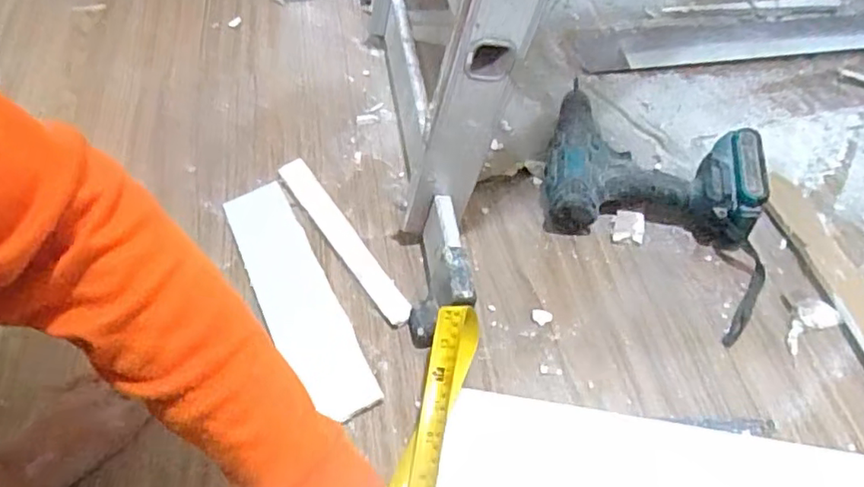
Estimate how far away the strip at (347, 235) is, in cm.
65.1
